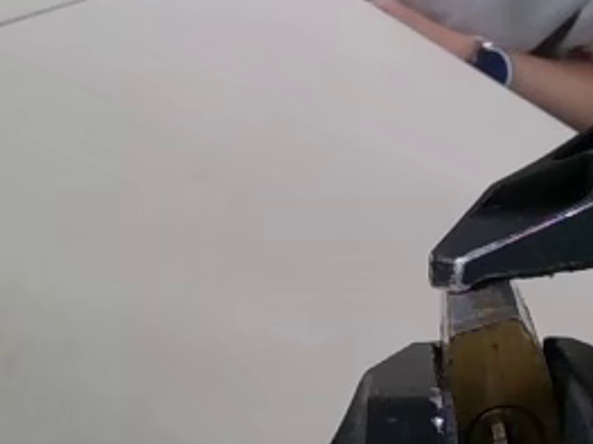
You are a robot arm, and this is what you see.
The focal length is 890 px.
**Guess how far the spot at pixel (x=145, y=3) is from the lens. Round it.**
Estimated at 43cm.

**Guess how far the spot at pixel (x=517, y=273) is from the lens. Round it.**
Estimated at 10cm.

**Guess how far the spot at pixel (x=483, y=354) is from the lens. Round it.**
Estimated at 9cm.

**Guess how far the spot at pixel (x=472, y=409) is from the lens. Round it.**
Estimated at 9cm.

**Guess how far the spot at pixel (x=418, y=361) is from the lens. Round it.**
Estimated at 9cm.

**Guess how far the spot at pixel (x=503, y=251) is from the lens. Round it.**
Estimated at 9cm.

